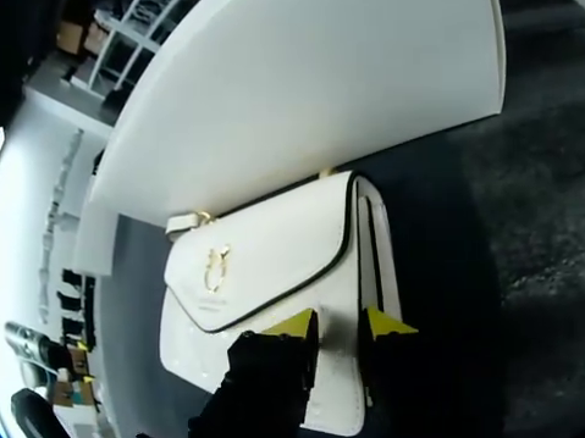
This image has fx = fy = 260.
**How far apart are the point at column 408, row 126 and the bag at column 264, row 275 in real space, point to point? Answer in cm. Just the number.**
13.0

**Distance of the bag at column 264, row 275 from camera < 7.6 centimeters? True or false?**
False.

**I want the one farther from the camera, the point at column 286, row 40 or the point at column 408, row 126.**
point at column 408, row 126

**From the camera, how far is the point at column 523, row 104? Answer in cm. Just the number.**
10.8

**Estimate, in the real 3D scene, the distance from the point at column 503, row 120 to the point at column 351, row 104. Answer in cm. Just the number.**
10.4

